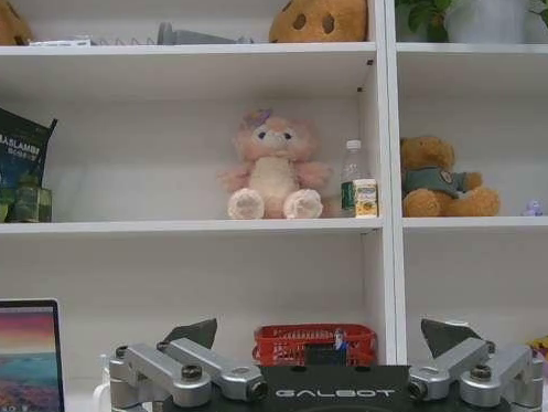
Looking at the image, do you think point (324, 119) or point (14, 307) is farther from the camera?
point (324, 119)

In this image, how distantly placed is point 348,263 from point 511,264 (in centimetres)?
40.1

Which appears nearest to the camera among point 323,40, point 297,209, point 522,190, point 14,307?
point 14,307

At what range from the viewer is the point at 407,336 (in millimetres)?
1013

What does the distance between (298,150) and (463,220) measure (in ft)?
1.242

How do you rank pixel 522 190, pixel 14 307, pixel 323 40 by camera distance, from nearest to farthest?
1. pixel 14 307
2. pixel 323 40
3. pixel 522 190

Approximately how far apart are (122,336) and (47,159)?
469 mm

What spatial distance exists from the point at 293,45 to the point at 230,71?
0.515ft

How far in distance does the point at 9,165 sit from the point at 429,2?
39.09 inches

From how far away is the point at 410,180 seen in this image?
0.947 meters

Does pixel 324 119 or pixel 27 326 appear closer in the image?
pixel 27 326

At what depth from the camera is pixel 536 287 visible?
1008 mm

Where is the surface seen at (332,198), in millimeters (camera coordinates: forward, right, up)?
(1035, 141, 18)

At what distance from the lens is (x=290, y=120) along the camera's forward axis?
991mm

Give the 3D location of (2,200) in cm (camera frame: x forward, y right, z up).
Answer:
(95.0, -57.7, 1.1)

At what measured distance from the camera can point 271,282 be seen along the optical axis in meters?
1.030

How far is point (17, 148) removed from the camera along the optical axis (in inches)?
39.45

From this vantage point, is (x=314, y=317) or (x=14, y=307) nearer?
(x=14, y=307)

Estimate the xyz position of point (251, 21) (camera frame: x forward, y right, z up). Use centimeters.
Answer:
(111.4, -5.4, 46.4)

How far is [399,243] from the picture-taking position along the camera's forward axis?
2.622 ft

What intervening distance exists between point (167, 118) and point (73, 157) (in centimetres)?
24.7

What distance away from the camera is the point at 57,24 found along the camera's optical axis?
1130 mm

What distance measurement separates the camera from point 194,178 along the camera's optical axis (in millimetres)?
1071
